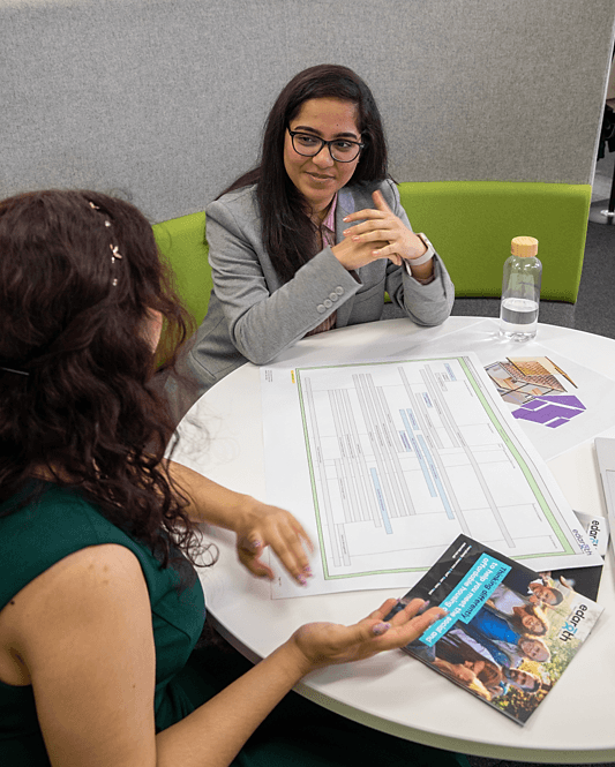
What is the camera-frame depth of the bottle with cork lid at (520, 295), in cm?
155.8
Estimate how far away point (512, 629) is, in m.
0.84
